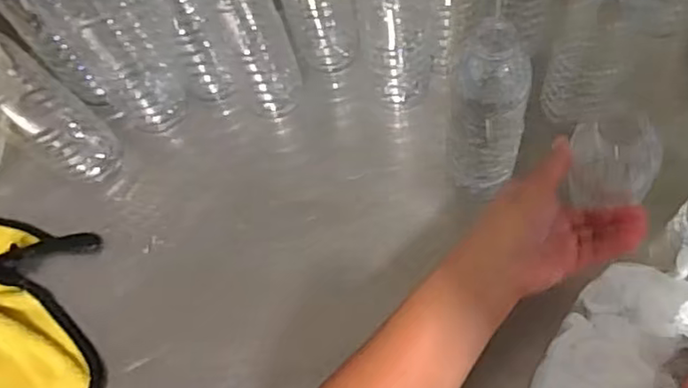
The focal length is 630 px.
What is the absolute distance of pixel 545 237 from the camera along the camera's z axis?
0.404 metres

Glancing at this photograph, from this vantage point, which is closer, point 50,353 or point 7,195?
point 50,353

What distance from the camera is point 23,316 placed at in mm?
586

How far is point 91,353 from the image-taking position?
0.573 meters

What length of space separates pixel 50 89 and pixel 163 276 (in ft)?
0.600

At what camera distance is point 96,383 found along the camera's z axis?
1.837 feet

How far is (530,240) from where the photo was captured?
396 millimetres

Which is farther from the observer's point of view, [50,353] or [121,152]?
[121,152]

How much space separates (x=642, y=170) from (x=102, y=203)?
0.481 m

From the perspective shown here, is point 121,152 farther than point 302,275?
Yes

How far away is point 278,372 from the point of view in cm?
54.5

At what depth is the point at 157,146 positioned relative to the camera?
2.173 feet

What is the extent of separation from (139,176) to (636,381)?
48.3 cm

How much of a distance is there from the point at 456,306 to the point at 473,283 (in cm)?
1.8

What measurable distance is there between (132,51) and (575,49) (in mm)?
392

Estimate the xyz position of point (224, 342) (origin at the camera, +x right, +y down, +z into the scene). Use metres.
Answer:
(-0.098, 0.129, 0.569)

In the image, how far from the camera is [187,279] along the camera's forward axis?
0.595 m

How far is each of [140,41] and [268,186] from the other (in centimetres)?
17.2

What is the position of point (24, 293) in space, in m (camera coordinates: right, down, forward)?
(-0.271, 0.088, 0.601)

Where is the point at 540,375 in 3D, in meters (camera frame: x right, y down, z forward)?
(0.157, 0.144, 0.481)

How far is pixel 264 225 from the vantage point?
1.972ft
